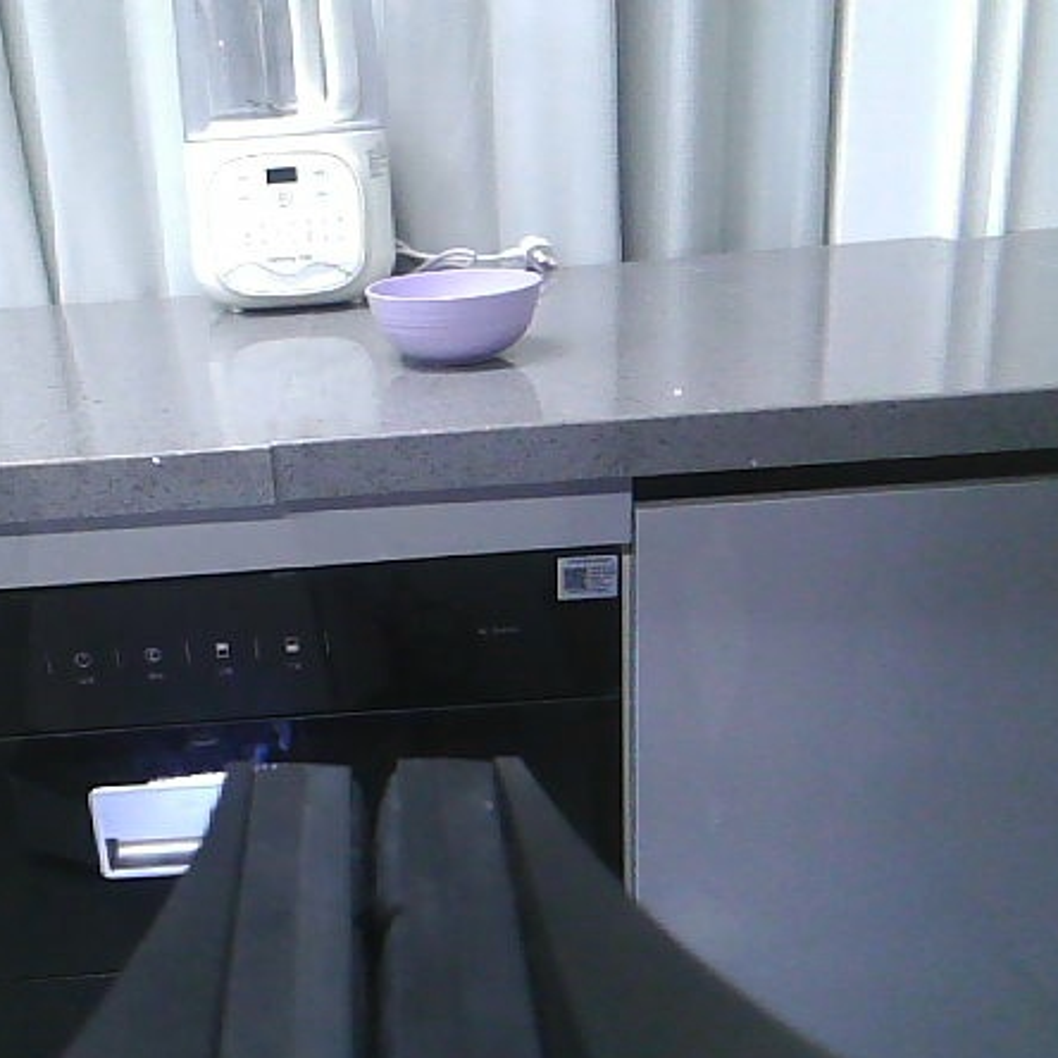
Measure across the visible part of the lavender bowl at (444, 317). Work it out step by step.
Physical size ~ 11.3 cm
Edges: (380, 322), (532, 311)
Size in the image = sqrt((532 - 380)**2 + (322 - 311)**2) = 152 px
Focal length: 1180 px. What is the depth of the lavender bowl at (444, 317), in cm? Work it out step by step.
Distance from the camera = focal length * physical size / size in the image = 1180 * 11.3 / 152 = 87.7 cm
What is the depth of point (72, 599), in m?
0.791
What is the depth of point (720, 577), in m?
0.773
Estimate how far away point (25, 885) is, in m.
0.867
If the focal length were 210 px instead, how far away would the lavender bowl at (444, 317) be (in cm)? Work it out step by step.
Distance from the camera = focal length * physical size / size in the image = 210 * 11.3 / 152 = 15.6 cm
